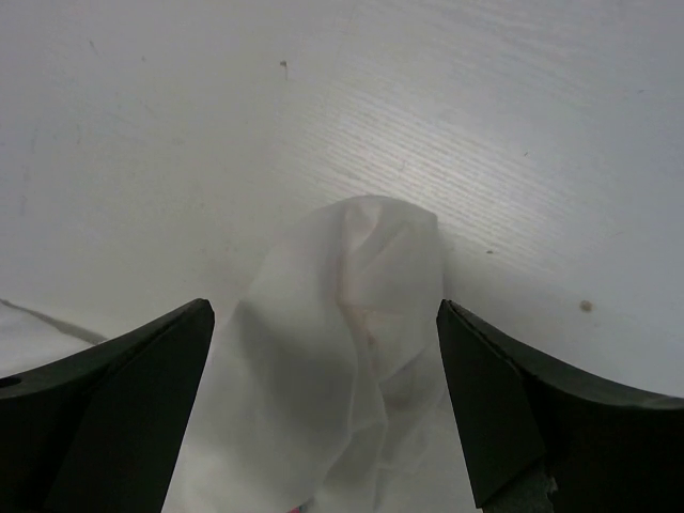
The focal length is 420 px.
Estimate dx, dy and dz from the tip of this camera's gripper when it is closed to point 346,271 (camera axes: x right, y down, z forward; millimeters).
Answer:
(9, -12, 64)

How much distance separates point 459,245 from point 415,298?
0.122 feet

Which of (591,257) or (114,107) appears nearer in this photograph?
(591,257)

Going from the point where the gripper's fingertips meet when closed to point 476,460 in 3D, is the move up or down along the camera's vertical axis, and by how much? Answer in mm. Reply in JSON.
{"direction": "down", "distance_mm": 35}

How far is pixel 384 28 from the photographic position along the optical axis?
0.731 ft

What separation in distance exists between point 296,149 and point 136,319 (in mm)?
148

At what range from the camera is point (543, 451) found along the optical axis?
73 mm

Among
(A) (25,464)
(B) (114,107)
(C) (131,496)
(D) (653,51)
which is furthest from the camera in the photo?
(B) (114,107)

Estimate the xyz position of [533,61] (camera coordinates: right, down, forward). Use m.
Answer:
(0.097, -0.102, 0.210)

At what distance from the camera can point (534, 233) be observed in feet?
0.709

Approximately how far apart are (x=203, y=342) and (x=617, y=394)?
0.117 meters

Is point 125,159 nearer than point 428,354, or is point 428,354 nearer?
point 428,354

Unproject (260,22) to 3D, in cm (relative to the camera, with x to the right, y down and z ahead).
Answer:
(-4.7, -13.6, 23.6)

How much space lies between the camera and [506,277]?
0.723 ft

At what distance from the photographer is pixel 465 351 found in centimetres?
11.8

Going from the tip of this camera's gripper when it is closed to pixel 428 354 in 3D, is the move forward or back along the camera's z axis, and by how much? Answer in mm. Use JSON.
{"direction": "forward", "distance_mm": 76}

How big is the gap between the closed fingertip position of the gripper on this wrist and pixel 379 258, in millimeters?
74

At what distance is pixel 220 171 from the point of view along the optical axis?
247 mm

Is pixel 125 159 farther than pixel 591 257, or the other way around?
pixel 125 159

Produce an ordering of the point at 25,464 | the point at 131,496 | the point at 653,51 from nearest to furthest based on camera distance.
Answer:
the point at 25,464, the point at 131,496, the point at 653,51

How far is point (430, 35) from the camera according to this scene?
0.219 meters

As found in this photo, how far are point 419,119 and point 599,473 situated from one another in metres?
0.195

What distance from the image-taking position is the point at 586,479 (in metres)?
0.064

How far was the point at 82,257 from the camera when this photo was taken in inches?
10.62

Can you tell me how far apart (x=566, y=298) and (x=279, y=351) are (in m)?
0.149

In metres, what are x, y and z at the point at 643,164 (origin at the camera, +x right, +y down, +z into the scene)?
(0.149, -0.049, 0.204)

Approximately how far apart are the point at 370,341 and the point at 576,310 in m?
0.108
